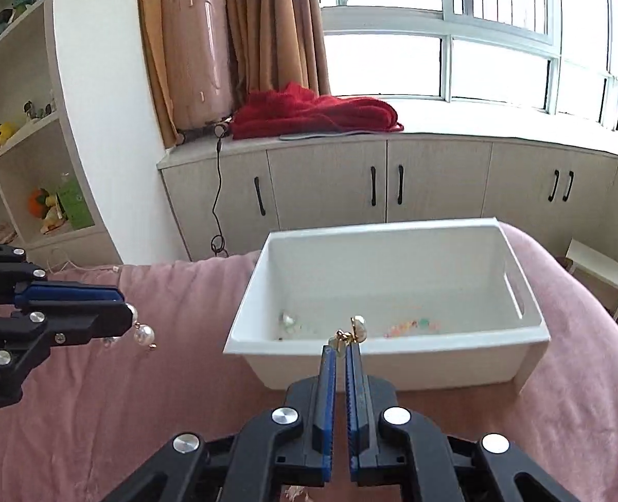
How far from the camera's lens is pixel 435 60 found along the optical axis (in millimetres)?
1249

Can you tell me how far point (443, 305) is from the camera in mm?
374

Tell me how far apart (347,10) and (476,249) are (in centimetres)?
131.2

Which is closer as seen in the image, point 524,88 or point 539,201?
point 539,201

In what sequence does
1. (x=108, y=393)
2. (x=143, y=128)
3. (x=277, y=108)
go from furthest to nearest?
(x=277, y=108), (x=143, y=128), (x=108, y=393)

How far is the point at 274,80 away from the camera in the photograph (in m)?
1.08

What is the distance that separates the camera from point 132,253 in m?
0.75

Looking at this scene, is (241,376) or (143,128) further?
(143,128)

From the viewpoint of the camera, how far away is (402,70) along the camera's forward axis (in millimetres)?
1302

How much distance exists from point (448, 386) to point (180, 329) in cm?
35.9

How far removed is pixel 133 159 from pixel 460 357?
89.4 cm

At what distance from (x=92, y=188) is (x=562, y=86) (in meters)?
2.14

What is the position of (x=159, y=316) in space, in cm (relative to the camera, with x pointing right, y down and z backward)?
(-23.7, 9.8, -45.0)

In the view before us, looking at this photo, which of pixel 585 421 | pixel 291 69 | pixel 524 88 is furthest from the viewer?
pixel 524 88

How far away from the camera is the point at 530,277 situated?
0.36 m

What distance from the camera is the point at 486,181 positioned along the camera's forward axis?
920 millimetres

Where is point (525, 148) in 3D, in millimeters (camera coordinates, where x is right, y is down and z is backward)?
(707, -361, -836)

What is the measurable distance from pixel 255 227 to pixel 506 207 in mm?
885

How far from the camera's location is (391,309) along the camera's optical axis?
1.280 feet

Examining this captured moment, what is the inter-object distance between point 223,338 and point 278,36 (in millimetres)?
1074

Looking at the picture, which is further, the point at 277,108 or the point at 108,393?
the point at 277,108

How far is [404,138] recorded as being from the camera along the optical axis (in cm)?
86.0

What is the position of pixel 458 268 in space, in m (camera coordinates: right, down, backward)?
(0.190, 0.021, -0.371)
